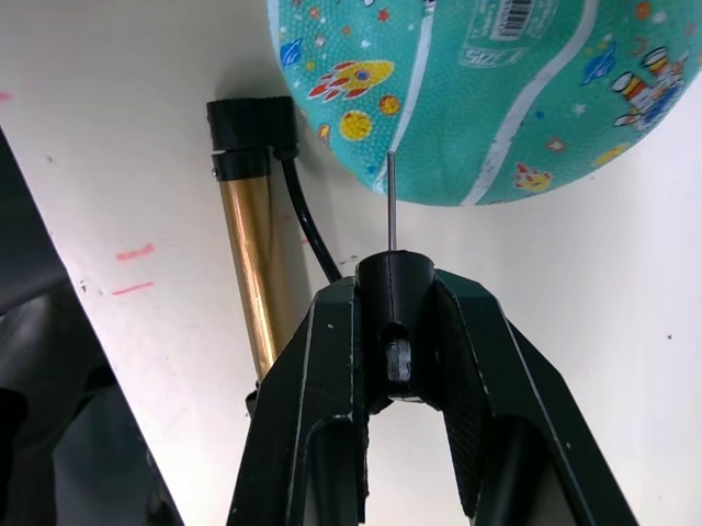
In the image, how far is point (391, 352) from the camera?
0.263 feet

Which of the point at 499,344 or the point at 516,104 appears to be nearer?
the point at 499,344

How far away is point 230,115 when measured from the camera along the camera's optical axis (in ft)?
0.680

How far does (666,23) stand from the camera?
0.426 feet

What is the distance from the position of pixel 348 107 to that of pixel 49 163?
0.157m

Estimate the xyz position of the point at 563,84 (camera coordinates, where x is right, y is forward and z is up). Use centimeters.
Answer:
(7.4, 14.8, 6.1)

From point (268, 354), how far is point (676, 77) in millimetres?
220

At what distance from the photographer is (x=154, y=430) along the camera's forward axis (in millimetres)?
276

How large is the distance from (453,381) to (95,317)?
237 mm

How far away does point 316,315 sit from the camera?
7.8 centimetres

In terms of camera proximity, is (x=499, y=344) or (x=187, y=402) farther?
(x=187, y=402)

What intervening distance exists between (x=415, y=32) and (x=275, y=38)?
2.21 inches

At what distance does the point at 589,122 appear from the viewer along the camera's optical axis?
0.489ft

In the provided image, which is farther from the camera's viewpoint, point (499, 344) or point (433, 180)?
point (433, 180)

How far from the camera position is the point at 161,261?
0.797 feet

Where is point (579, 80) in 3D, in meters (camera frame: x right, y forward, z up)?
(0.078, 0.145, 0.061)

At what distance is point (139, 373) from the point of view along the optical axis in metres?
0.261

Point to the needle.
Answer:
(392,202)
